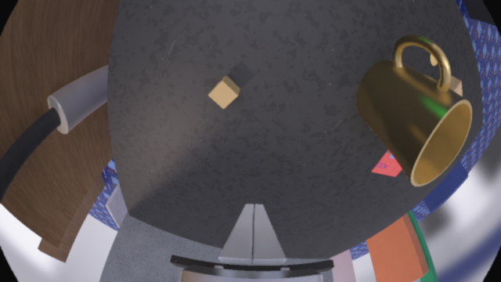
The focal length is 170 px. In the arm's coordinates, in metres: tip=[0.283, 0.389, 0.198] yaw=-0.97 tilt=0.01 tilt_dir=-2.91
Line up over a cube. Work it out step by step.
Cube: pixel (225, 92)
Where the gripper would land: (256, 133)
Offset right in the image ≈ -0.030 m
Offset up in the image ≈ 0.059 m
Image right, in the arm's axes = (cos(yaw), sin(yaw)) = (cos(-0.97), sin(-0.97)) = (0.565, -0.825)
Image up, in the arm's axes = (-sin(yaw), cos(yaw)) = (0.825, 0.565)
Move = offset right × image right + offset up × image up = -0.030 × (0.565, -0.825) + 0.059 × (0.825, 0.565) = (0.032, 0.058) m
Goal = tip + move = (0.283, 0.389) + (0.032, 0.058) = (0.315, 0.447) m
Length of the move = √(0.032² + 0.058²) = 0.066 m
Lined up to begin with (within 0.02 m)? 0.066 ≥ 0.02, so no
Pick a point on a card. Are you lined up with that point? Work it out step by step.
Card: pixel (387, 165)
Where the gripper would land: (256, 133)
Offset right in the image ≈ 0.236 m
Offset up in the image ≈ -0.057 m
Image right, in the arm's axes = (cos(yaw), sin(yaw)) = (cos(-0.97), sin(-0.97)) = (0.565, -0.825)
Image up, in the arm's axes = (-sin(yaw), cos(yaw)) = (0.825, 0.565)
Move = offset right × image right + offset up × image up = 0.236 × (0.565, -0.825) + (-0.057) × (0.825, 0.565) = (0.086, -0.227) m
Goal = tip + move = (0.283, 0.389) + (0.086, -0.227) = (0.369, 0.162) m
Length of the move = √(0.086² + (-0.227)²) = 0.243 m
Lined up (within 0.02 m)? 0.243 ≥ 0.02, so no
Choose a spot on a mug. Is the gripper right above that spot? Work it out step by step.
Mug: pixel (415, 112)
Where the gripper would land: (256, 133)
Offset right in the image ≈ 0.119 m
Offset up in the image ≈ 0.081 m
Image right, in the arm's axes = (cos(yaw), sin(yaw)) = (cos(-0.97), sin(-0.97)) = (0.565, -0.825)
Image up, in the arm's axes = (-sin(yaw), cos(yaw)) = (0.825, 0.565)
Move = offset right × image right + offset up × image up = 0.119 × (0.565, -0.825) + 0.081 × (0.825, 0.565) = (0.134, -0.052) m
Goal = tip + move = (0.283, 0.389) + (0.134, -0.052) = (0.417, 0.337) m
Length of the move = √(0.134² + (-0.052)²) = 0.144 m
Lined up (within 0.02 m)? 0.144 ≥ 0.02, so no
